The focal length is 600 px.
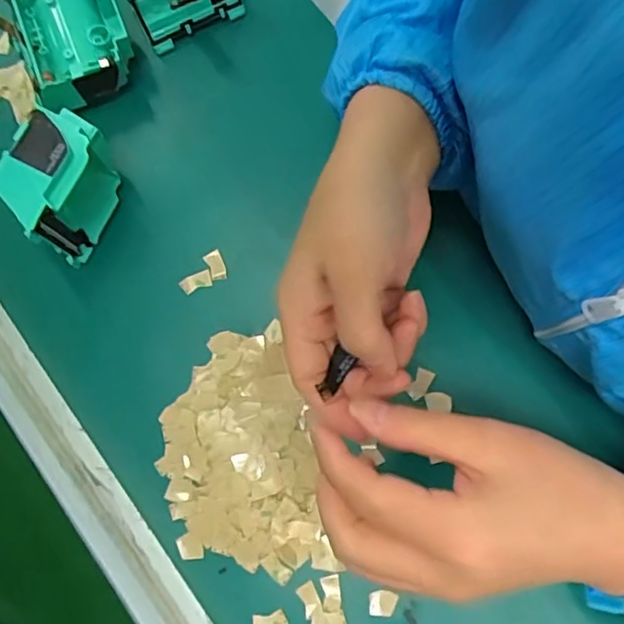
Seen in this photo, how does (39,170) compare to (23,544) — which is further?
(23,544)

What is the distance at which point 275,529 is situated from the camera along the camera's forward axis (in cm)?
36.2

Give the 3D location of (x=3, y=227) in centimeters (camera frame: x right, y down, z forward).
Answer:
(-20.5, -5.6, 39.7)

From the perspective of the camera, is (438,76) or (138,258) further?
(138,258)

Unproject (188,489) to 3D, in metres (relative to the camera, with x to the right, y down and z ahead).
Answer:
(-0.076, 0.109, 0.369)

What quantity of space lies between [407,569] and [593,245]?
0.153 m

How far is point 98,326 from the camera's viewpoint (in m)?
0.394

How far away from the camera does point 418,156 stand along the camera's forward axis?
0.301 meters

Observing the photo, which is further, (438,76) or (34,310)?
(34,310)

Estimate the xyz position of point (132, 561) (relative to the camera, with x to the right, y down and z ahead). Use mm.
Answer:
(-110, 153, 365)

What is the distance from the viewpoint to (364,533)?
247 millimetres

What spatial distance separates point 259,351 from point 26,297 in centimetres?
15.7

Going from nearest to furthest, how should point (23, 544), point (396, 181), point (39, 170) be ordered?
point (396, 181), point (39, 170), point (23, 544)

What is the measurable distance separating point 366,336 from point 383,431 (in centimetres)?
4.3

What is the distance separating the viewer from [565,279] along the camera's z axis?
26.6 cm

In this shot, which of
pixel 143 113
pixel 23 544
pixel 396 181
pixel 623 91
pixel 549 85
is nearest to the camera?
pixel 623 91

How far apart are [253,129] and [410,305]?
7.69 inches

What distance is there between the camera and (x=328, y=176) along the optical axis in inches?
11.09

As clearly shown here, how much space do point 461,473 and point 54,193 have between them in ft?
0.854

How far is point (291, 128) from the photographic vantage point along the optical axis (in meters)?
0.419

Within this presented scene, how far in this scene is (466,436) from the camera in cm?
25.4

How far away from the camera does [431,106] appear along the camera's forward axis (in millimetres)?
305

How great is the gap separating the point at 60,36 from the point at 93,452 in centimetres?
26.4
